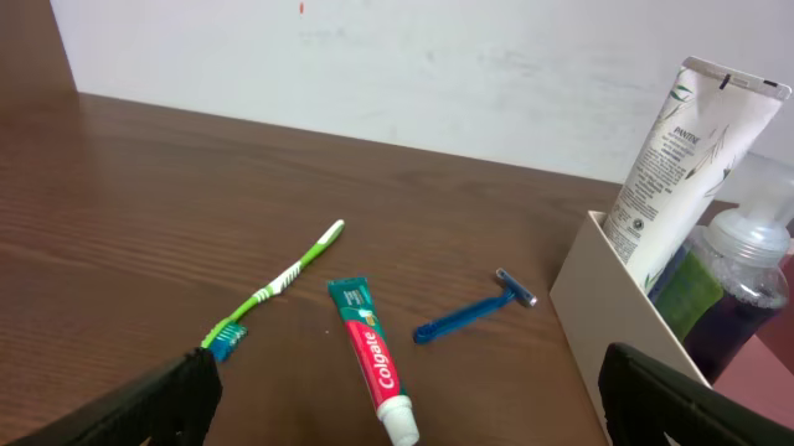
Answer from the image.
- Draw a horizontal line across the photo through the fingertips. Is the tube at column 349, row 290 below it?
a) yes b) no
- b) no
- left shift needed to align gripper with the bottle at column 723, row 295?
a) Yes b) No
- b) No
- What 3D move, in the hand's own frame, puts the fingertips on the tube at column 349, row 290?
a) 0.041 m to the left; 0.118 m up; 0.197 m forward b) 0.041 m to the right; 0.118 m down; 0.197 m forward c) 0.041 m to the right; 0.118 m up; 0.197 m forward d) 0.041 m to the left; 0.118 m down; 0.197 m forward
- d) 0.041 m to the left; 0.118 m down; 0.197 m forward
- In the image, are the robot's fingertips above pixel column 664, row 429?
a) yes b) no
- a) yes
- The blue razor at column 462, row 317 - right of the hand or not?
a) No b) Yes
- b) Yes
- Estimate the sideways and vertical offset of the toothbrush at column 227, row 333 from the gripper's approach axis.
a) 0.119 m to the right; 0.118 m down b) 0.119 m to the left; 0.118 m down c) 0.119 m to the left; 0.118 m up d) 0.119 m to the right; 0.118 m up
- b) 0.119 m to the left; 0.118 m down
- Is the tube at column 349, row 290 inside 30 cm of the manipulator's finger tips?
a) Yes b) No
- a) Yes
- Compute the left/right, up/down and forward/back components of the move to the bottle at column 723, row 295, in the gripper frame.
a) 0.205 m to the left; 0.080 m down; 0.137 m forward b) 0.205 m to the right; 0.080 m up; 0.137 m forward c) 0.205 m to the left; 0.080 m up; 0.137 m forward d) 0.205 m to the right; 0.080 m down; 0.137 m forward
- d) 0.205 m to the right; 0.080 m down; 0.137 m forward
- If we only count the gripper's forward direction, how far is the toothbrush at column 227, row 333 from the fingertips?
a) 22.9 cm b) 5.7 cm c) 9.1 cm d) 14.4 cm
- d) 14.4 cm
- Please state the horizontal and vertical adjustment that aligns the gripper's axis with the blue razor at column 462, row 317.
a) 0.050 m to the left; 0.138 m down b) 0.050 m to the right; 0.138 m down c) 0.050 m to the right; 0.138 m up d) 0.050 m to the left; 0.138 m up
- b) 0.050 m to the right; 0.138 m down
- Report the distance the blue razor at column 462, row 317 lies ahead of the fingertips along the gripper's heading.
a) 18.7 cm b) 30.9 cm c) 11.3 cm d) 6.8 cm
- a) 18.7 cm
